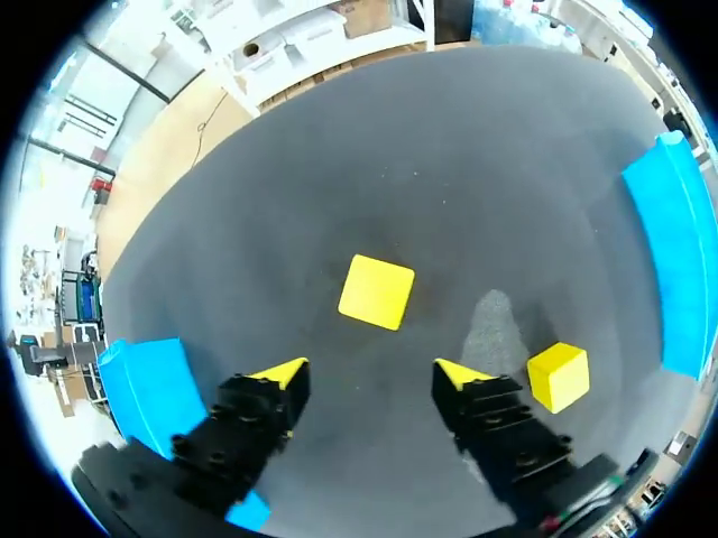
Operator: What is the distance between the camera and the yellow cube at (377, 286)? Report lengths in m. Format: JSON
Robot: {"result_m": 0.112}
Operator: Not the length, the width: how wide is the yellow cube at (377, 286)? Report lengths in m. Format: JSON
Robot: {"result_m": 0.031}
